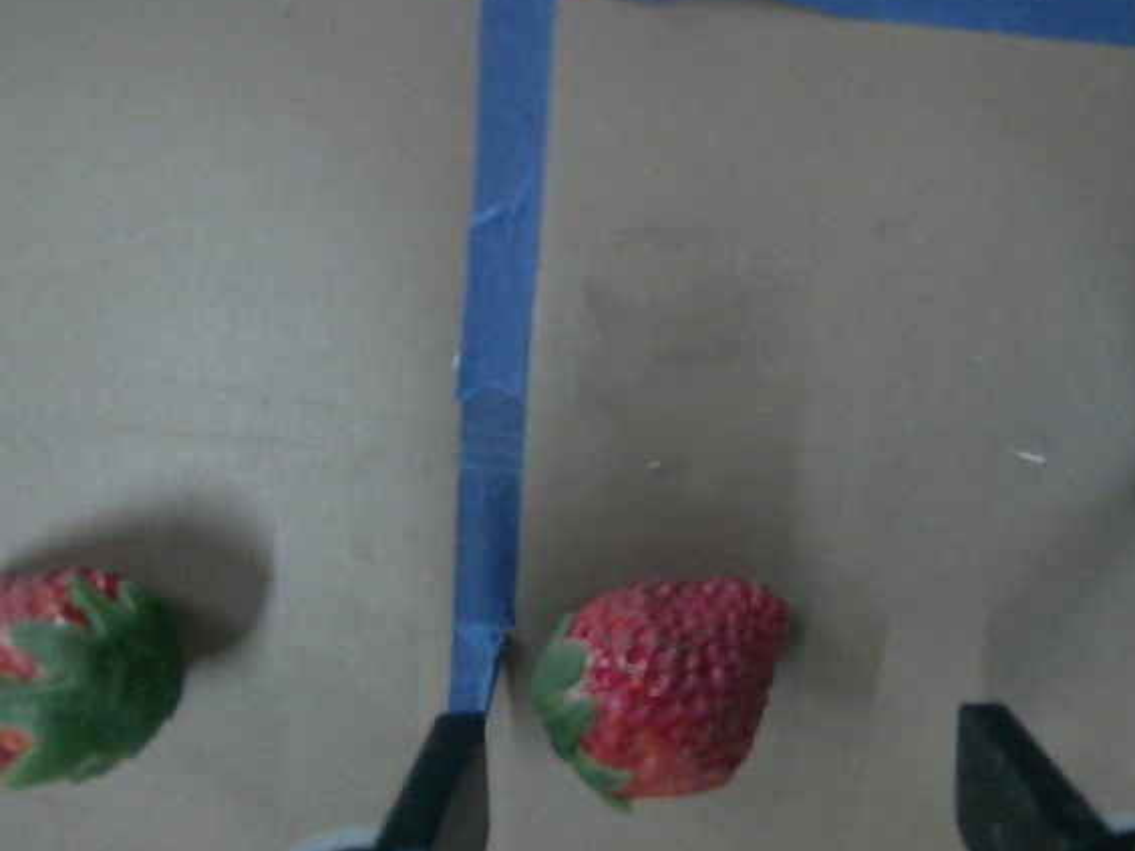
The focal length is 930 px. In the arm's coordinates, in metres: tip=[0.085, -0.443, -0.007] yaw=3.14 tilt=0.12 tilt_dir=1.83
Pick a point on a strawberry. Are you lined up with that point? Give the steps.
Strawberry: pixel (655, 676)
Where the gripper would land: (717, 740)
Offset right in the image ≈ -0.011 m
Offset up in the image ≈ 0.028 m
Image right, in the arm's axes = (cos(yaw), sin(yaw)) = (cos(3.14), sin(3.14)) = (-1.000, 0.002)
Image up, in the arm's axes = (-sin(yaw), cos(yaw)) = (-0.002, -1.000)
Move = offset right × image right + offset up × image up = -0.011 × (-1.000, 0.002) + 0.028 × (-0.002, -1.000) = (0.011, -0.028) m
Goal = tip + move = (0.085, -0.443) + (0.011, -0.028) = (0.096, -0.471) m
Length of the move = √(0.011² + (-0.028)²) = 0.030 m
Lined up (within 0.02 m)? 0.030 ≥ 0.02, so no
